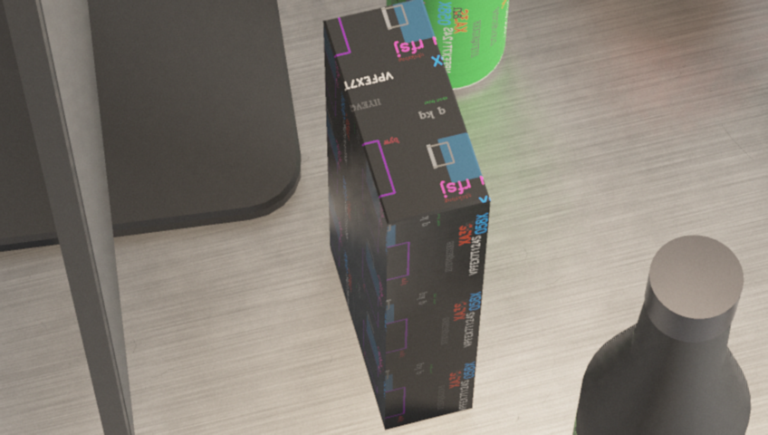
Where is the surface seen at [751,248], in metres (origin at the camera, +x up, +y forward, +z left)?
(-0.013, 1.042, -0.157)

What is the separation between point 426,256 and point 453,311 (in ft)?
0.166

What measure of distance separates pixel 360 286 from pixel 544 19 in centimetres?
19.3

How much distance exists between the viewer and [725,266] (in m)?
0.776

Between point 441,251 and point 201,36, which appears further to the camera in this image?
point 201,36

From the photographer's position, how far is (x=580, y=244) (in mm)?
1043

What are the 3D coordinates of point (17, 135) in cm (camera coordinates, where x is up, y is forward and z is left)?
(3.5, 105.6, 15.9)

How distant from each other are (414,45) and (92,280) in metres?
0.192

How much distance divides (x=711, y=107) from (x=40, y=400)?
32.0 cm

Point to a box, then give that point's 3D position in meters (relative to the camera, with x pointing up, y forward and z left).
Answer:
[404, 211], at (0.002, 0.849, -0.007)

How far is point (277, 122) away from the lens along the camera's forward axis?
3.477 ft

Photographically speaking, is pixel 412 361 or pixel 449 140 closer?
pixel 449 140

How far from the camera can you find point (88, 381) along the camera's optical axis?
1.010 m

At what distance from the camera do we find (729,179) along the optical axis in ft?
3.473

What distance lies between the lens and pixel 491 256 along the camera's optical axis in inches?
40.93

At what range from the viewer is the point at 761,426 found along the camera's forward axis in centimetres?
100.2

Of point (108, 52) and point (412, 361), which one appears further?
point (108, 52)

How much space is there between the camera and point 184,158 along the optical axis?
3.448ft
